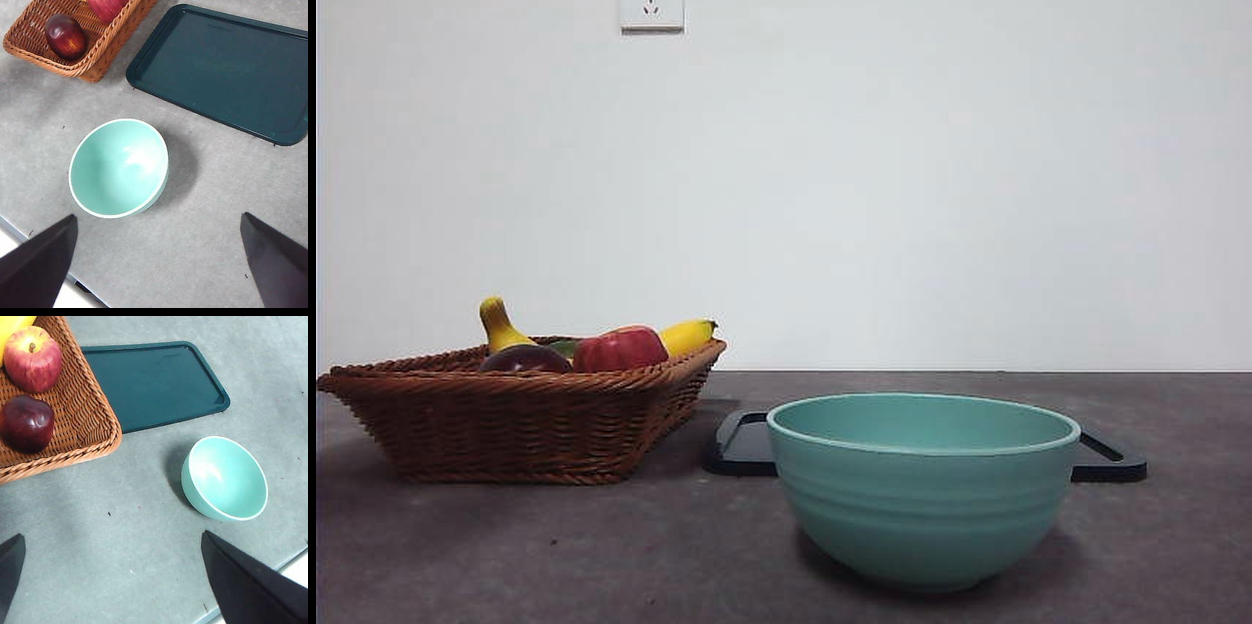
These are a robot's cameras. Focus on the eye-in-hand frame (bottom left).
Operator: Can you estimate how wide the red apple seen at (33, 359) actually is? A rough figure will do. Don't use digits.
Robot: seven centimetres
Operator: Checking: how far is the dark maroon plum seen at (25, 422) from the red apple seen at (33, 359)? A rough figure will do. Don't use digits.
Robot: eight centimetres
Operator: If I'm looking through this camera, how far away is the dark maroon plum seen at (25, 422)? A rough figure will do. Don't use digits.
Robot: thirty-one centimetres
